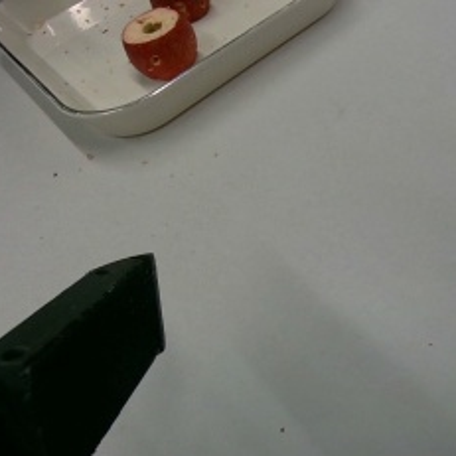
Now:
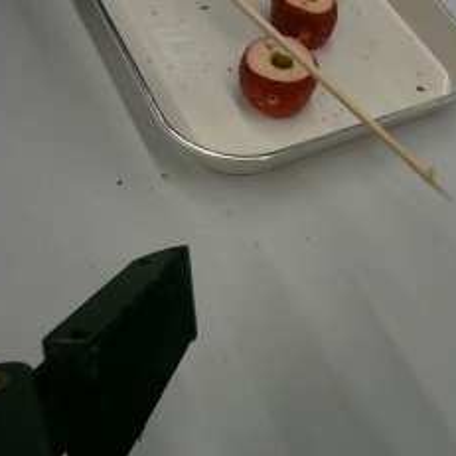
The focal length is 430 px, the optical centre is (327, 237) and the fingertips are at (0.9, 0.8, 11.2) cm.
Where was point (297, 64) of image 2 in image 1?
[164, 22]
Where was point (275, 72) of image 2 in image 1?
[147, 36]
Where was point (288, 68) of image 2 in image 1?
[158, 29]
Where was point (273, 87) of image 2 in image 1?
[149, 49]
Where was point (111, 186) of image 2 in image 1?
[48, 179]
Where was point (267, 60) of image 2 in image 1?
[140, 31]
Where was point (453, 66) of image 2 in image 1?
out of view
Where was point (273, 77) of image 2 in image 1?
[146, 40]
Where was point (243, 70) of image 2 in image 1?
[126, 49]
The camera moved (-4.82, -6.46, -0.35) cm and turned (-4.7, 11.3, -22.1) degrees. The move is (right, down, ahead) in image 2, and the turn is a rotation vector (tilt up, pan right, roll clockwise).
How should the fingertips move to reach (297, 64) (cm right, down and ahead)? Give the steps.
In image 1: (164, 22)
Lens distortion: small
Without the rotation = (164, 22) rotated by (4.7, -11.3, 22.1) degrees = (166, -114)
Disparity in y = -114 - 64 = -178 px
Pixels from centre = -114 - 237 = -351 px
Depth = (focal length * move down - pixels from centre * move ahead) / disparity = (430 * (-6.46) - (-351) * (-0.35)) / (-178) = (-2777.8 - 122.85) / (-178) = -2900.65 / (-178) = 16.3 cm
Right of the camera = (x - centre x) * depth / focal length = (297 - 327) * 16.3 / 430 = -1.1 cm
Down from the camera = (y - centre y) * depth / focal length = (64 - 237) * 16.3 / 430 = -6.6 cm
From the fingertips = (right, down, depth) - fingertips = (-1.1, -6.6, 16.3) - (0.9, 0.8, 11.2) = (-2.0, -7.4, 5.1) cm
Is that point where the fingertips would close? no
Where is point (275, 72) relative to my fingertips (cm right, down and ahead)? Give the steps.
In image 1: (147, 36)
Lens distortion: small
Without the rotation = (147, 36) rotated by (4.7, -11.3, 22.1) degrees = (141, -109)
Disparity in y = -109 - 72 = -181 px
Pixels from centre = -109 - 237 = -346 px
Depth = (focal length * move down - pixels from centre * move ahead) / disparity = (430 * (-6.46) - (-346) * (-0.35)) / (-181) = (-2777.8 - 121.1) / (-181) = -2898.9 / (-181) = 16.0 cm
Right of the camera = (x - centre x) * depth / focal length = (275 - 327) * 16.0 / 430 = -1.9 cm
Down from the camera = (y - centre y) * depth / focal length = (72 - 237) * 16.0 / 430 = -6.1 cm
From the fingertips = (right, down, depth) - fingertips = (-1.9, -6.1, 16.0) - (0.9, 0.8, 11.2) = (-2.8, -6.9, 4.8) cm
Is that point where the fingertips would close? no
